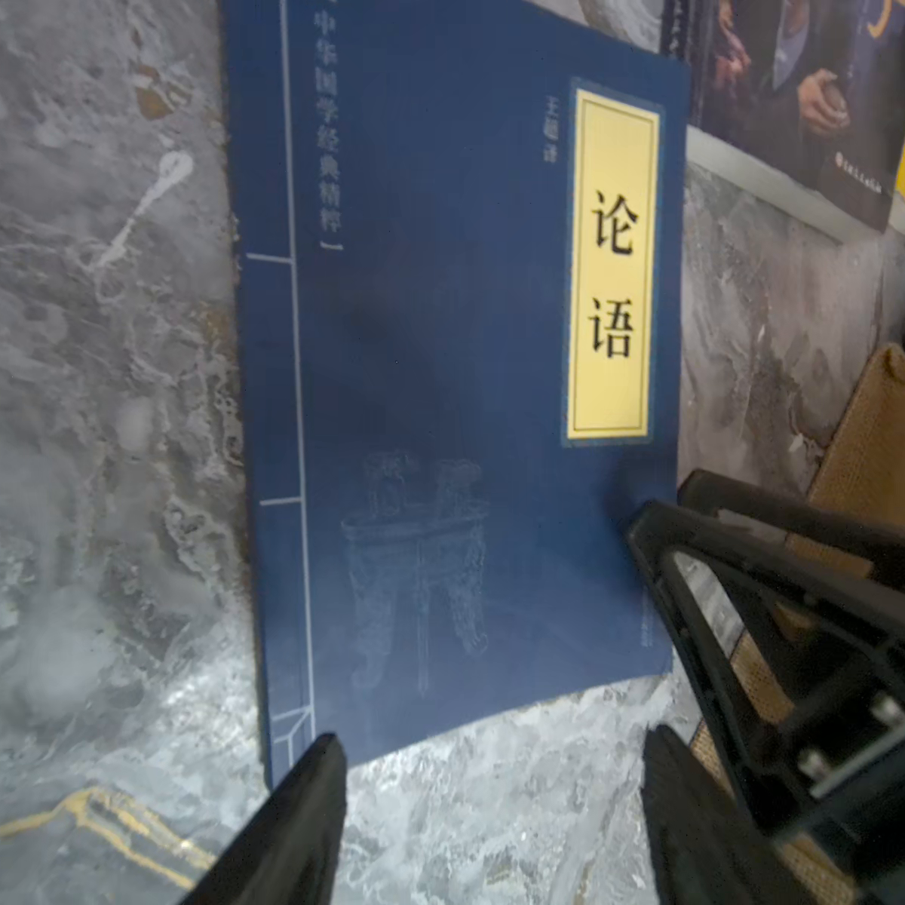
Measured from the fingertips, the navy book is 8 cm away.
